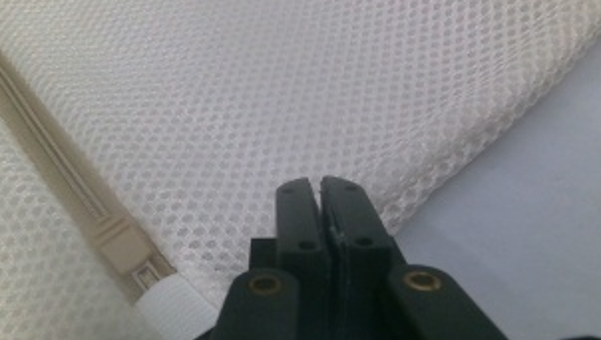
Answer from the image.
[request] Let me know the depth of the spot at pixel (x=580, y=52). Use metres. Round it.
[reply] ~0.14 m.
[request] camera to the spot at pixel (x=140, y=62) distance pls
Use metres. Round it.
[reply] ~0.16 m.
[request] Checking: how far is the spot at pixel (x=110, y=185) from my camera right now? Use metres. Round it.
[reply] ~0.12 m.
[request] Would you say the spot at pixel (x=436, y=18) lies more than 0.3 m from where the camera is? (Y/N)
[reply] N.
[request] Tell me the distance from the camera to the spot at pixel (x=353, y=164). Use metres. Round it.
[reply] ~0.12 m.
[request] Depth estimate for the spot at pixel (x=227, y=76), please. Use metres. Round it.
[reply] ~0.16 m.
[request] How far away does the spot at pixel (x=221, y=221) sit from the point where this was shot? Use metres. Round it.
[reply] ~0.11 m.
